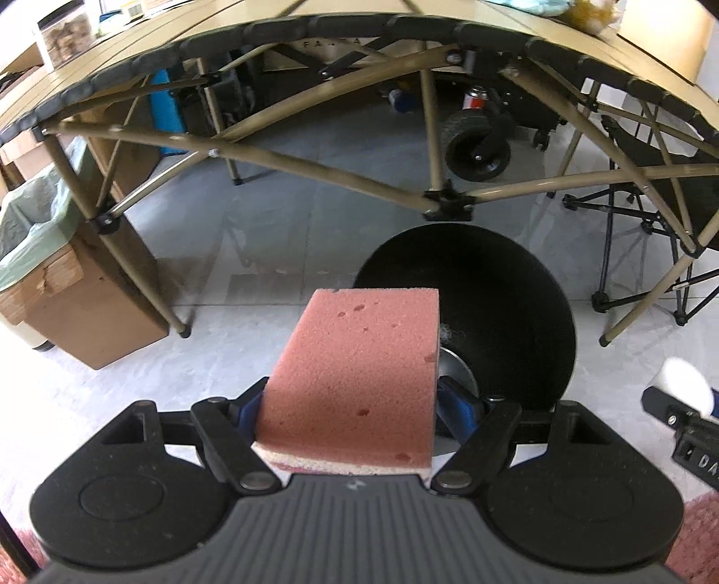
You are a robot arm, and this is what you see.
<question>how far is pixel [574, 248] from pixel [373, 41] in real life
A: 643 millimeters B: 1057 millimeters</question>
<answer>A: 643 millimeters</answer>
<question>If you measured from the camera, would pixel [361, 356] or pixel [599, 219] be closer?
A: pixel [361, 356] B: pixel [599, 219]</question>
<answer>A: pixel [361, 356]</answer>
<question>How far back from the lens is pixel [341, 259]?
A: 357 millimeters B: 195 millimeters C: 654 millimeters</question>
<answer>C: 654 millimeters</answer>
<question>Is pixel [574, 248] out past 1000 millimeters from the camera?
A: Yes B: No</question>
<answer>B: No</answer>
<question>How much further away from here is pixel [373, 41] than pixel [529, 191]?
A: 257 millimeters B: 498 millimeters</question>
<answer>A: 257 millimeters</answer>
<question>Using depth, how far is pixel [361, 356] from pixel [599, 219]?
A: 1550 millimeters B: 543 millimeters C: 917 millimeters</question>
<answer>C: 917 millimeters</answer>
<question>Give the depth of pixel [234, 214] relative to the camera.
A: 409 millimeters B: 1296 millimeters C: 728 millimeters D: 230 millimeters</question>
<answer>C: 728 millimeters</answer>
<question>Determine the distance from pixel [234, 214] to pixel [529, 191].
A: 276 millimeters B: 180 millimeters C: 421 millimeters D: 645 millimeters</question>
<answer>D: 645 millimeters</answer>
